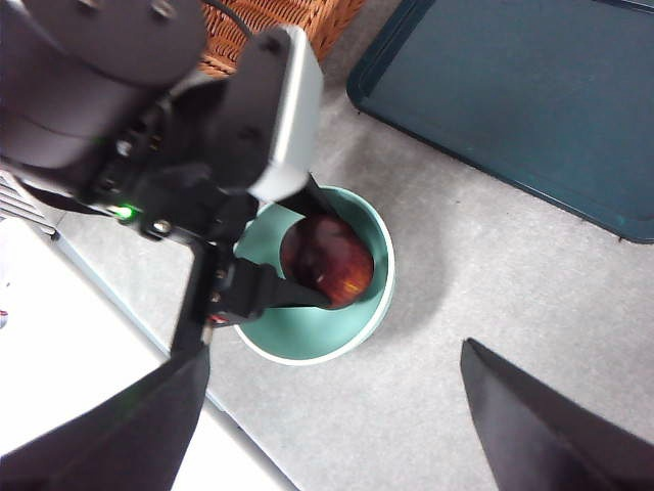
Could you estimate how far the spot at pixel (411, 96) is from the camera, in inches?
~14.7 in
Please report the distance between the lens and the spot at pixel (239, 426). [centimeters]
~34.6 cm
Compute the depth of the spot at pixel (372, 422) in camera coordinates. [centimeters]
~31.0 cm
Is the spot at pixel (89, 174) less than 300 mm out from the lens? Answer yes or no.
Yes
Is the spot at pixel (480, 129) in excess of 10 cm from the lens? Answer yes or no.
Yes
